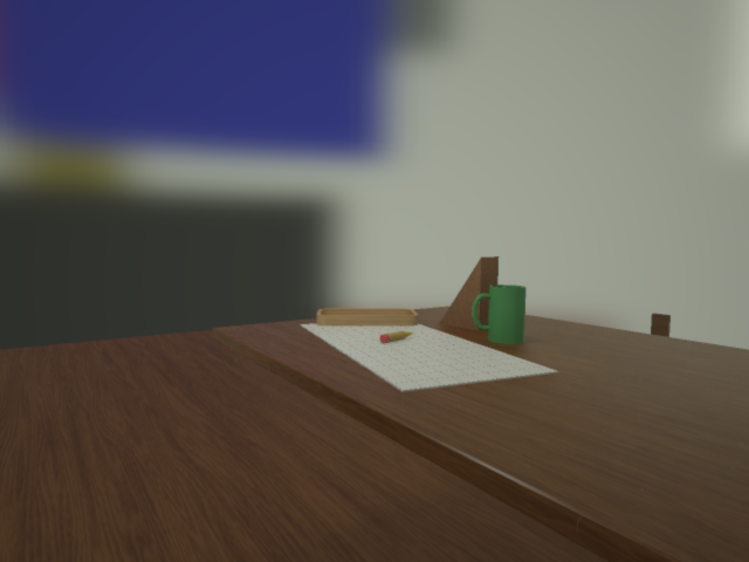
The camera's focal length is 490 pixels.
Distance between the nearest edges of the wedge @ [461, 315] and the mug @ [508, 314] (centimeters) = 8.1
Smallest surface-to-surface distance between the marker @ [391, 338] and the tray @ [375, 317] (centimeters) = 13.5
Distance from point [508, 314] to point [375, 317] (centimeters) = 32.5
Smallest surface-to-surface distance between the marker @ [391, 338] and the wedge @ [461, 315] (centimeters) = 18.5
